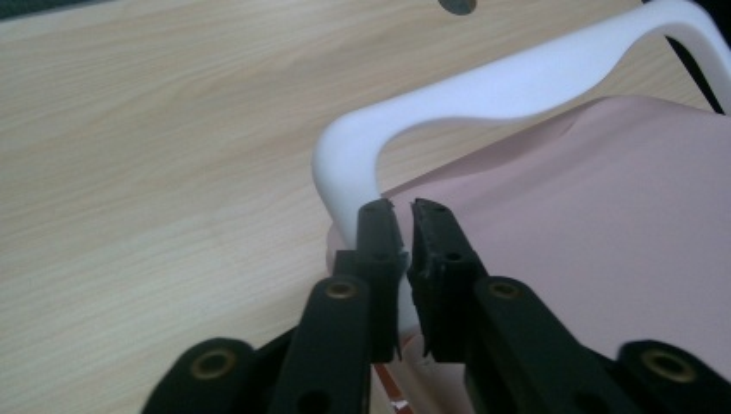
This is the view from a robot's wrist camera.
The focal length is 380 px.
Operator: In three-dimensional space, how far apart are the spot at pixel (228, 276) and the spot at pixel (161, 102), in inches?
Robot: It's about 6.6 inches.
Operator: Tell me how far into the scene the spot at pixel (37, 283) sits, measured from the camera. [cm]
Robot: It's 27.9 centimeters away.
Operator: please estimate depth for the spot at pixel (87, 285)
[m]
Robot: The camera is 0.285 meters from the spot at pixel (87, 285).
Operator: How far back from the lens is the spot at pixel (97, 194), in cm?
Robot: Roughly 30.2 centimeters from the viewpoint.
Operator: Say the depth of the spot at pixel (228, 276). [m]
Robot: Estimated at 0.306 meters.
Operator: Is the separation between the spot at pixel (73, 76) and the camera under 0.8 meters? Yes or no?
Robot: Yes
